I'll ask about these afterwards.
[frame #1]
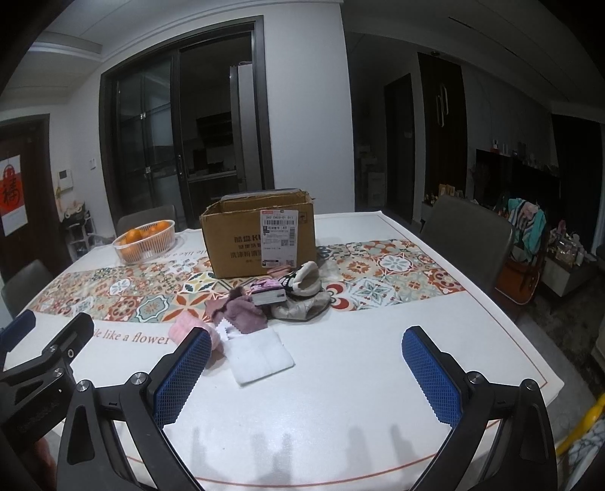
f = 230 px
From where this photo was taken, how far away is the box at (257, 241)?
About 0.47 meters.

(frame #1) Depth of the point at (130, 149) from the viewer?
About 1.44 meters.

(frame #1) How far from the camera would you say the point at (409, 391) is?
About 0.23 meters.

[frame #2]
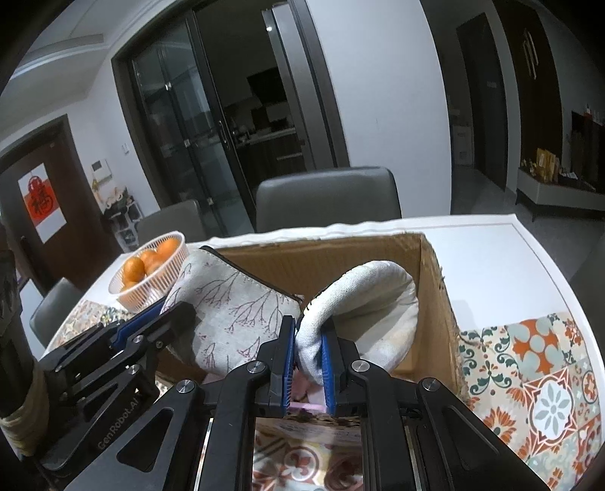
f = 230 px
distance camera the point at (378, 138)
About 1.07 meters.

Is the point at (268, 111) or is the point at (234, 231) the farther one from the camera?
The point at (268, 111).

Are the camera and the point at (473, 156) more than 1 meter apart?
Yes.

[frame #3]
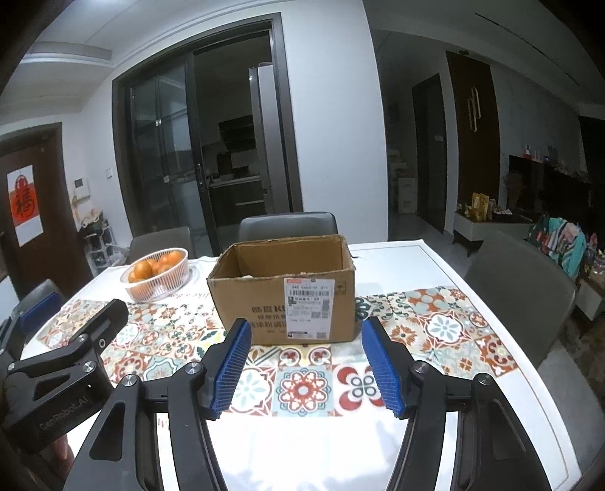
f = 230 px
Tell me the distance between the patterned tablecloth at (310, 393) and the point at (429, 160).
About 3.43 meters.

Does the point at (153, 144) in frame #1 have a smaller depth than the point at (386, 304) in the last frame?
No.

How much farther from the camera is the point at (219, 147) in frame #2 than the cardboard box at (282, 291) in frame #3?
1.06 meters.

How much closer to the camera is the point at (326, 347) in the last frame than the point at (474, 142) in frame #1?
1.72 meters.

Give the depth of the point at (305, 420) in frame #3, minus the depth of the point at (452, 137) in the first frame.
-1.85 meters.

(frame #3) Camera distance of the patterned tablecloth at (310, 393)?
About 0.31 meters.

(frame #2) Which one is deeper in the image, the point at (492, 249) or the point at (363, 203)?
The point at (363, 203).

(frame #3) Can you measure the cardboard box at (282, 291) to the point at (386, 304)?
About 0.26 meters.

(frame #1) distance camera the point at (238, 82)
About 1.42 meters.

